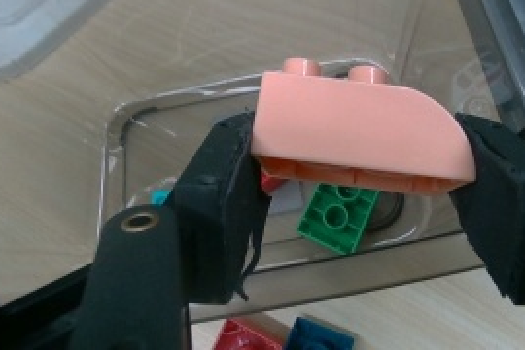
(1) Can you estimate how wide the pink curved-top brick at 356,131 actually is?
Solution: Something like 30 millimetres.
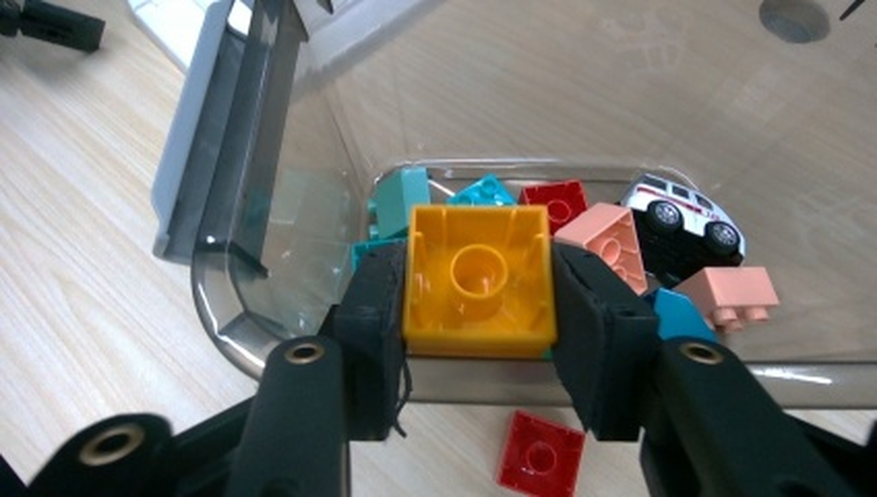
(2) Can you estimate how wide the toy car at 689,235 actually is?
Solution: Something like 43 millimetres.
